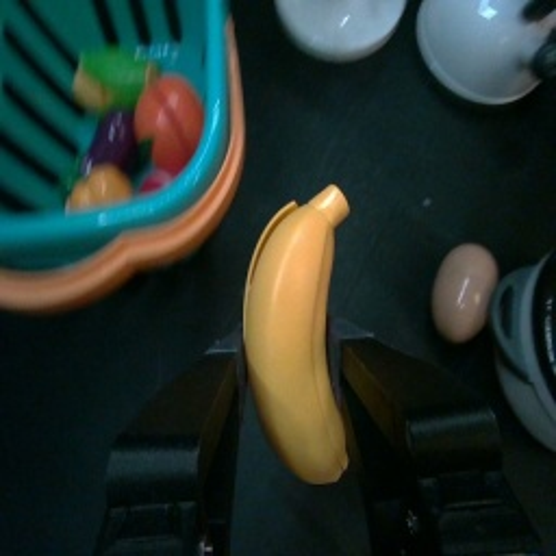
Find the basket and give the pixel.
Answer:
(131, 229)

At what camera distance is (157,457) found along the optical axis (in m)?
0.070

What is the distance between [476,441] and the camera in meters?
0.072

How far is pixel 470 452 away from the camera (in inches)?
2.81

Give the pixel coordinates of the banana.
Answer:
[296, 331]

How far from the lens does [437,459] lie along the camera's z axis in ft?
0.233

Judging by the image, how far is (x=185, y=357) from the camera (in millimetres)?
246

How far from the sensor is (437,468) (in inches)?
2.80

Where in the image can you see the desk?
(433, 185)

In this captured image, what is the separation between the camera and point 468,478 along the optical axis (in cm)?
7.1

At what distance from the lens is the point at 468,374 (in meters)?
0.235
